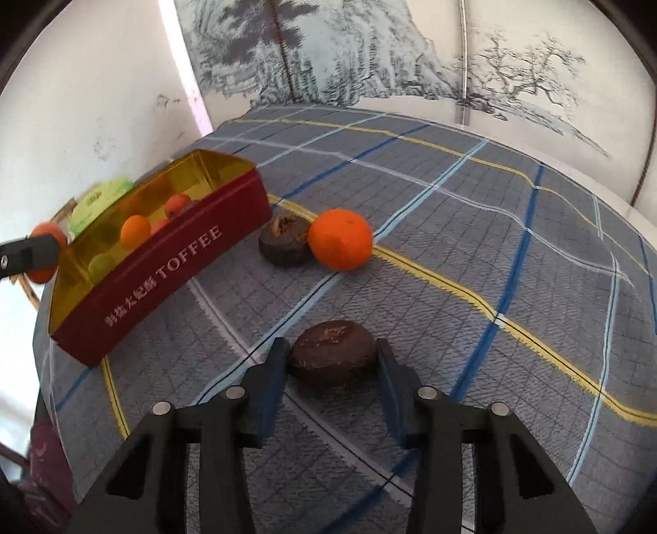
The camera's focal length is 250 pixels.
- Tell me the distance between the camera and the checked cloth located at column 493, row 247. [millimetres]
- 165 mm.
- Hey, how wide's the dark brown fruit located at column 334, row 357? [millimetres]
- 38 mm wide.
- depth of the dark brown fruit located at column 334, row 357
[millimetres]
- Maybe 101 mm.
- Compute the norm of the vector from the checked cloth located at column 493, row 247 to the dark brown fruit located at column 334, row 357. [millimetres]
- That's roughly 151 mm.
